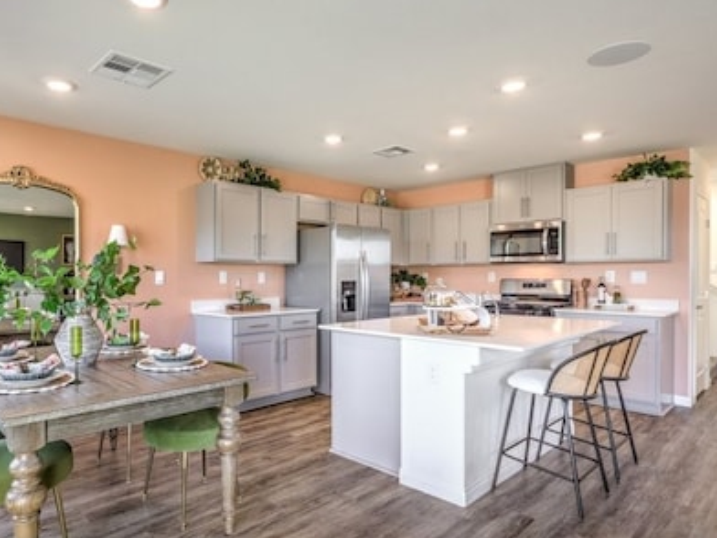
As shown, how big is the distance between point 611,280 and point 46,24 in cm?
535

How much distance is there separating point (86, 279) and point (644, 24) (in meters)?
2.94

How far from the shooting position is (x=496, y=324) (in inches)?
137

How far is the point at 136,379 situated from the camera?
2.01 metres

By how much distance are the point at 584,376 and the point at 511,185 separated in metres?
3.20

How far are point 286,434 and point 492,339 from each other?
1844 millimetres

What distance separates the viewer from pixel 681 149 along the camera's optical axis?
196 inches

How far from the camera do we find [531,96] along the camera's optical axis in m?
3.41

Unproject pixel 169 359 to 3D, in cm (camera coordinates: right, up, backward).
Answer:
(-93, -44, -223)

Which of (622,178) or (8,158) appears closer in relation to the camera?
(8,158)

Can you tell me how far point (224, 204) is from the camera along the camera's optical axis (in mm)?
4442

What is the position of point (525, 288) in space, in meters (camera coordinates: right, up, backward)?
(1.78, -0.23, -5.70)

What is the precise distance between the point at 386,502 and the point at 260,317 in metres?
2.16

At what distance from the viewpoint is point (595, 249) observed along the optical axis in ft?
17.1

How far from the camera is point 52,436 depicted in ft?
5.19

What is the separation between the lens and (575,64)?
2.95 metres

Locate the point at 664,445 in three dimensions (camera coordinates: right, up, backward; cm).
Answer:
(218, -130, -387)

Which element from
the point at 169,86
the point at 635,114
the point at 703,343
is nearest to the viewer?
the point at 169,86

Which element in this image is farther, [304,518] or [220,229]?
[220,229]

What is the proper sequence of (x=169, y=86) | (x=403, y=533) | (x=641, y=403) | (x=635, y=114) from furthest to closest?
1. (x=641, y=403)
2. (x=635, y=114)
3. (x=169, y=86)
4. (x=403, y=533)

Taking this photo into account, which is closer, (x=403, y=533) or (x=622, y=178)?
(x=403, y=533)

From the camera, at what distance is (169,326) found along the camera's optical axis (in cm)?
426

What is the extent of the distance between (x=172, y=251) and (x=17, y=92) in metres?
1.82
